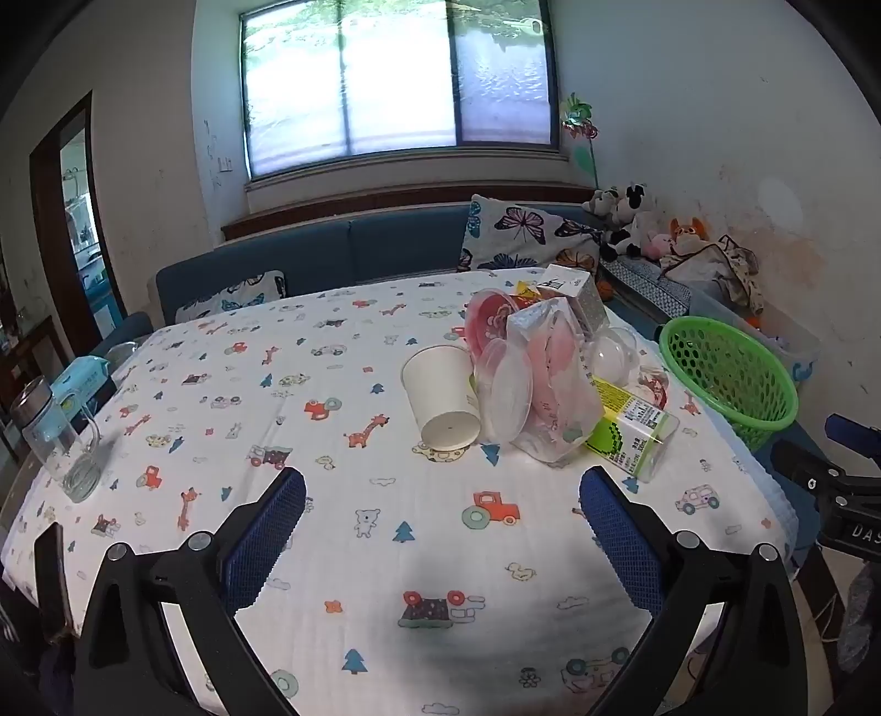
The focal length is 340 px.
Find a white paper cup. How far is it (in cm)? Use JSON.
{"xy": [435, 376], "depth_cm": 30.6}
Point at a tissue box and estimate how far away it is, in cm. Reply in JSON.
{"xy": [576, 284], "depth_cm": 36.9}
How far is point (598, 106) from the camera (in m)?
1.244
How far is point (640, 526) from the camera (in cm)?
6.9
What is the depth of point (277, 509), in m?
0.085
